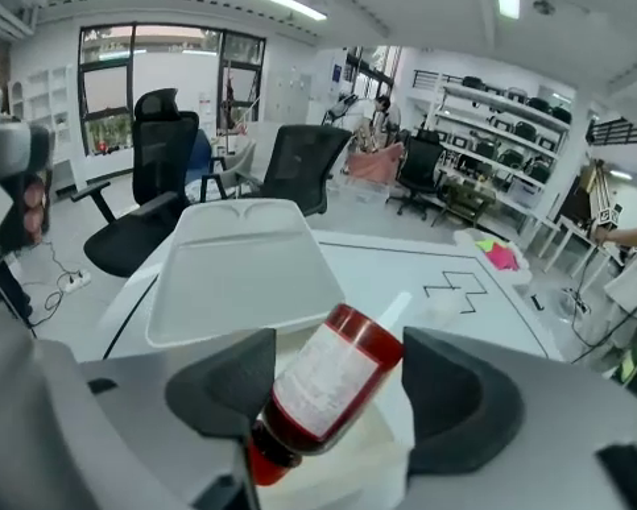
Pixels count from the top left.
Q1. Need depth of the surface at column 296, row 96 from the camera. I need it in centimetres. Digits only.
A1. 342

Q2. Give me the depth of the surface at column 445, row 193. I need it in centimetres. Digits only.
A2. 245

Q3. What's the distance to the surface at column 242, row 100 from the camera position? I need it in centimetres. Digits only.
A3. 346

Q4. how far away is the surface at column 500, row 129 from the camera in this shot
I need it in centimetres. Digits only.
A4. 166

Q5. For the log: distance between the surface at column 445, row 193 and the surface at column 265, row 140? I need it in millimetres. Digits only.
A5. 2480

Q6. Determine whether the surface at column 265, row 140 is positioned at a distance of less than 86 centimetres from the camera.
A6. no

